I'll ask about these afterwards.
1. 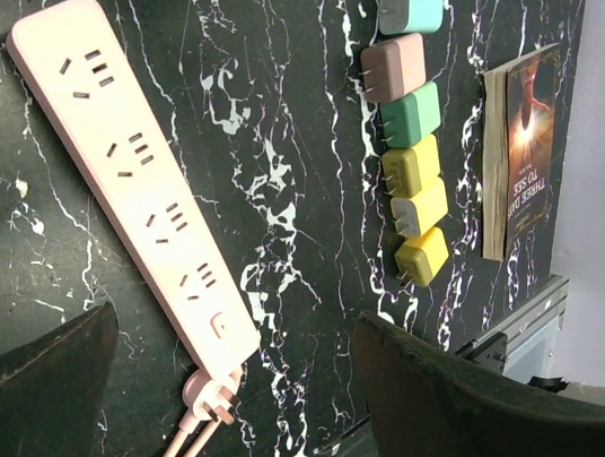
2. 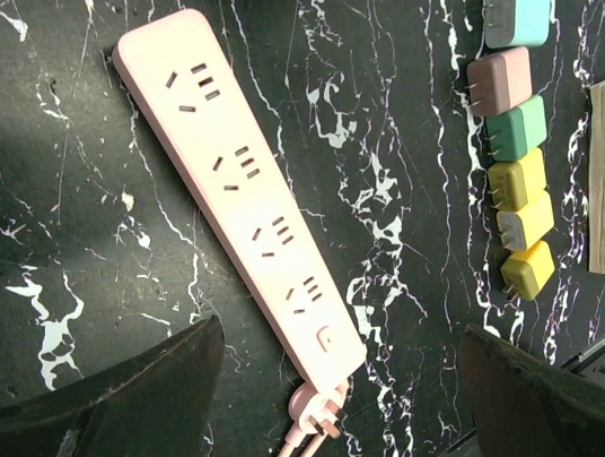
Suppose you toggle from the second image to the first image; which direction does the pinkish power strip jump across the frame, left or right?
Left.
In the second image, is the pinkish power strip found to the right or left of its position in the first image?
Right.
